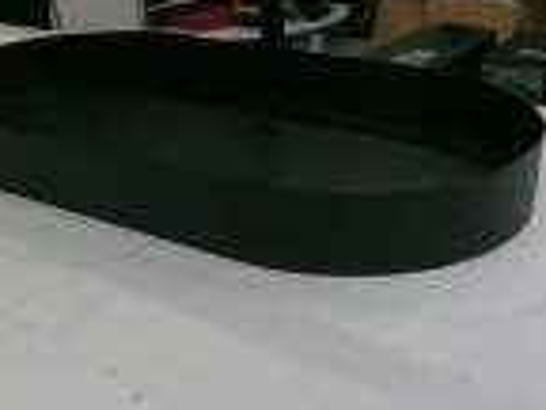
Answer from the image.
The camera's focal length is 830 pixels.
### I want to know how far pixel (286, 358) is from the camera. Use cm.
Pixel (286, 358) sits about 22.9 cm away.

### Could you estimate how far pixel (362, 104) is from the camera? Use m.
Depth: 0.407 m.

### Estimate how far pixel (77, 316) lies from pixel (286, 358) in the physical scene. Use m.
Roughly 0.067 m.

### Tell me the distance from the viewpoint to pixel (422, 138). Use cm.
About 38.1 cm from the camera.

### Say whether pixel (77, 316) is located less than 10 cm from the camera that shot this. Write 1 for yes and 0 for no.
0

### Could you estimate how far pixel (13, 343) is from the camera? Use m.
That's 0.235 m.

